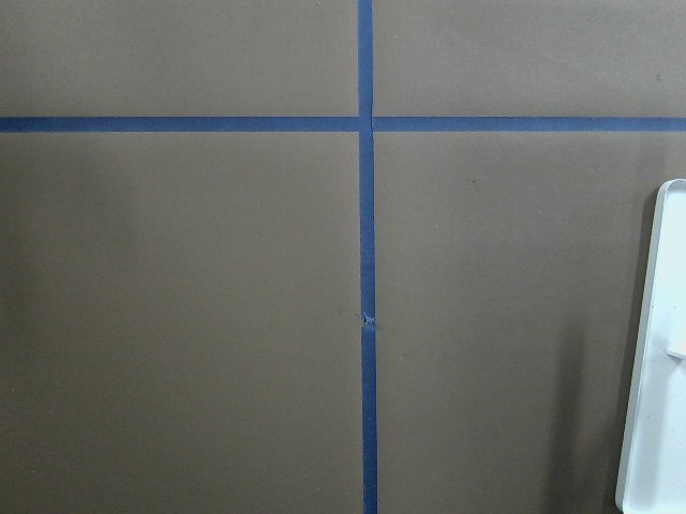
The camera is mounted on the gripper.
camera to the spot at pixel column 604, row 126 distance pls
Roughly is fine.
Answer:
34 cm
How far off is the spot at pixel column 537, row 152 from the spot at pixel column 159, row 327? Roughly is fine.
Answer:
28 cm
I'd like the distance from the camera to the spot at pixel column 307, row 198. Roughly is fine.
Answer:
33 cm
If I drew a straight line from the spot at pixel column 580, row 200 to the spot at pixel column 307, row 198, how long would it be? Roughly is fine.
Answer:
19 cm
